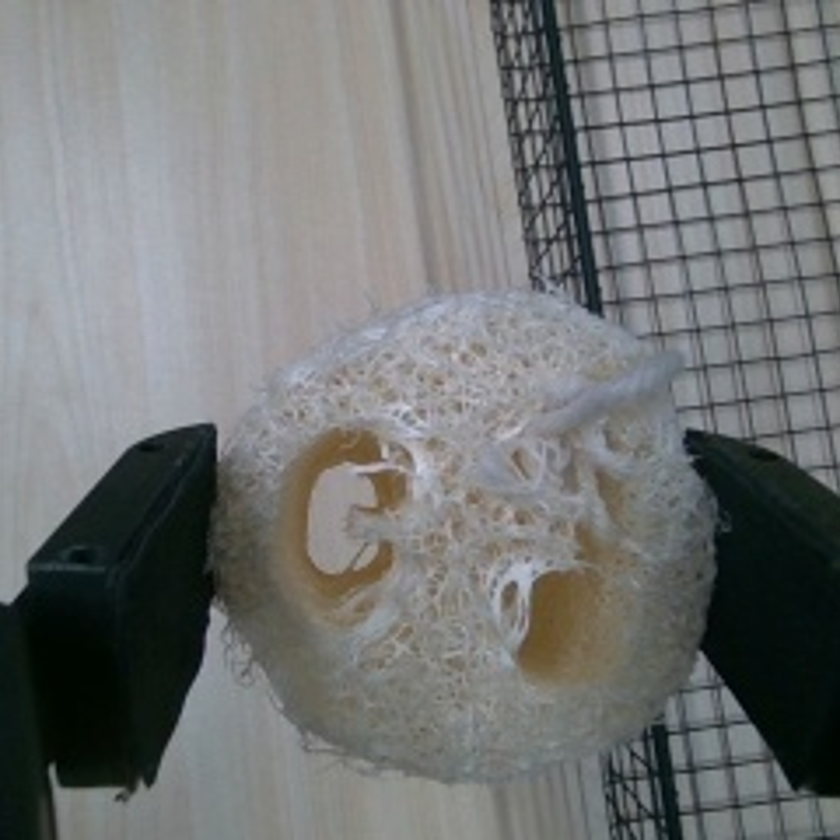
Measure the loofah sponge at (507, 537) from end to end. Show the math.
True size ≈ 5.8 cm
Edge pixels: (215, 537), (712, 537)
Size in pixels = 712 − 215 = 497 px
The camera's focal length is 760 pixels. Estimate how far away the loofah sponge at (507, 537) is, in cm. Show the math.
Distance from the camera = focal length × true size ÷ size in pixels = 760 × 5.8 ÷ 497 = 8.9 cm
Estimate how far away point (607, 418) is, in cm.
8.6
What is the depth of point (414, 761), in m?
0.085
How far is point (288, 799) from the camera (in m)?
0.249
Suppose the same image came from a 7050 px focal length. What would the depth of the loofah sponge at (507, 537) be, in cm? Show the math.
Distance from the camera = focal length × true size ÷ size in pixels = 7050 × 5.8 ÷ 497 = 82.3 cm
